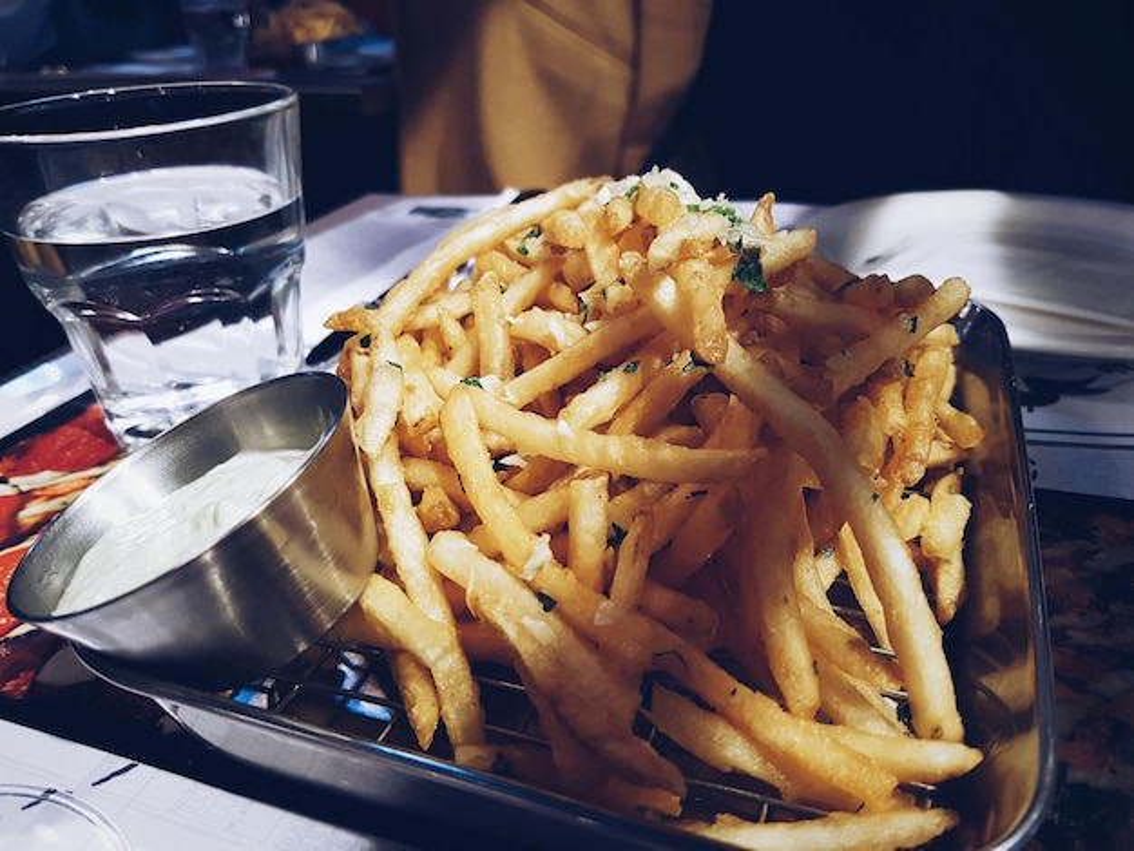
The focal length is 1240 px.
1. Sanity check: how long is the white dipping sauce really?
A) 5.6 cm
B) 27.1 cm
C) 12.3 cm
A) 5.6 cm
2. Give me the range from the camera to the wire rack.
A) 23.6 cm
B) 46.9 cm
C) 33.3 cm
A) 23.6 cm
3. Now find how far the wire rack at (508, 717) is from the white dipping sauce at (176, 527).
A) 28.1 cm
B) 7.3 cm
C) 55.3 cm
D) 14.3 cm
B) 7.3 cm
